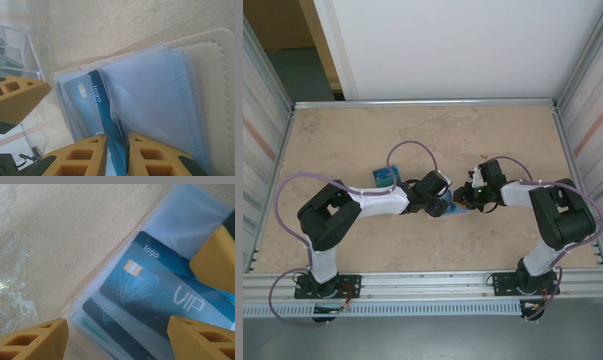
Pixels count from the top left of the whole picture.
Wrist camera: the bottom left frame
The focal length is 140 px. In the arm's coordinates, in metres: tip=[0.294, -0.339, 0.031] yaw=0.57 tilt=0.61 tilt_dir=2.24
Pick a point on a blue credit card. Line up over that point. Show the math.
Blue credit card: pixel (157, 290)
Spot straight below the gripper: (118, 319)
Gap right in the image ≈ 0.030 m
Gap up in the image ≈ 0.021 m
Image right, in the arm's axes = (cos(yaw), sin(yaw)) = (cos(0.57), sin(0.57)) = (0.842, 0.540)
Image up, in the arm's axes = (-sin(yaw), cos(yaw)) = (-0.540, 0.842)
Move = gap right * image right + gap up * image up = 0.030 * (0.842, 0.540) + 0.021 * (-0.540, 0.842) = (0.014, 0.034) m
New position = tip + move = (0.294, -0.339) + (0.014, 0.034) = (0.308, -0.305) m
Length of the move = sqrt(0.014^2 + 0.034^2) = 0.037 m
Already lined up (within 0.02 m)? 0.037 >= 0.02, so no
